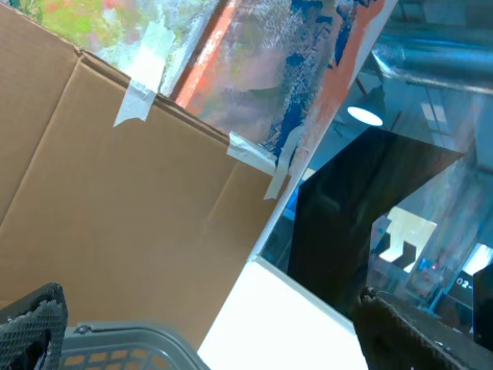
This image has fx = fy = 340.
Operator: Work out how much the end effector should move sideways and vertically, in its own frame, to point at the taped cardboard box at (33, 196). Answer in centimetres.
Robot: left by 24.3 centimetres, down by 15.1 centimetres
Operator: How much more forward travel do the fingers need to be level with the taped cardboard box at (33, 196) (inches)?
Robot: roughly 13.4 inches
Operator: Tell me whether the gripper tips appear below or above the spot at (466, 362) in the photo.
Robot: above
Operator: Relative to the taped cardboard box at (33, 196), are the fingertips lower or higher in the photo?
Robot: lower
